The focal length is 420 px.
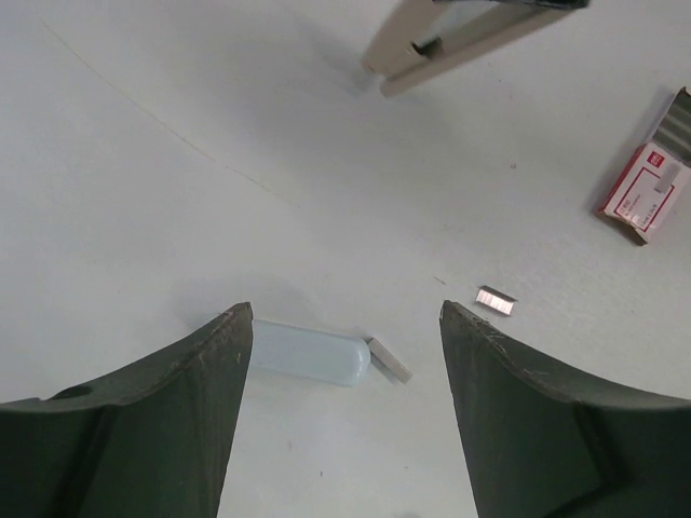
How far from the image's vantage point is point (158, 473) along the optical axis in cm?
7.8

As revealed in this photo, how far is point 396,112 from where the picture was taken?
0.32 m

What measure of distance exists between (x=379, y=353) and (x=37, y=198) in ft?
0.89

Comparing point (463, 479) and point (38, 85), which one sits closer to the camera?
point (463, 479)

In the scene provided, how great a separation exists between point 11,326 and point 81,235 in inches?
2.99

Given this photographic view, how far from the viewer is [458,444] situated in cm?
27.7

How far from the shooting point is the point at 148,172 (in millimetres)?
309

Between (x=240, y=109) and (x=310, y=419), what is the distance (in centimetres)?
23.1

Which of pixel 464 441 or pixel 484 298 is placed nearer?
pixel 464 441

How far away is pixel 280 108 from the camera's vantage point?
319mm

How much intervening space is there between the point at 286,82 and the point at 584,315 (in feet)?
0.91

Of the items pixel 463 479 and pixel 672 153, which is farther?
pixel 672 153

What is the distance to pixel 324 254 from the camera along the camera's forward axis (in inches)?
11.79

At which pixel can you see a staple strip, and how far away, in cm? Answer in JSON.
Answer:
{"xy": [389, 360], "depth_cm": 28.6}

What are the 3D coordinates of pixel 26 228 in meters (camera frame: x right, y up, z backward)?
(-0.232, 0.024, -0.300)

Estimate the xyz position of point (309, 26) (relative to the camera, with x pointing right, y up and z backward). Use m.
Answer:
(-0.032, 0.187, -0.332)

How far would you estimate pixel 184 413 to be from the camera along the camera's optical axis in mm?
90

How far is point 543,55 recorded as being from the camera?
330 mm
